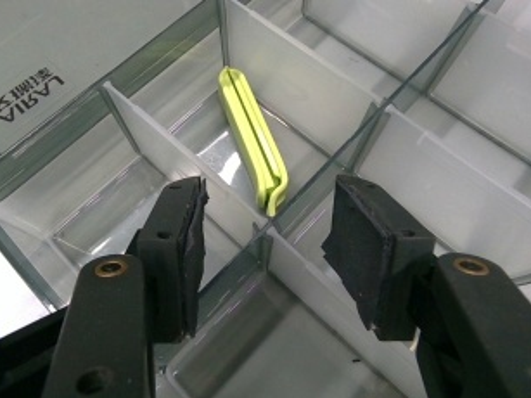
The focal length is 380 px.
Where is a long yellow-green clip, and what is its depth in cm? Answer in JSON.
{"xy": [258, 149], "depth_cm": 13.0}
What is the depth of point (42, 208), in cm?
13.7
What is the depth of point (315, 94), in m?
0.121
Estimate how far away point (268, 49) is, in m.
0.122
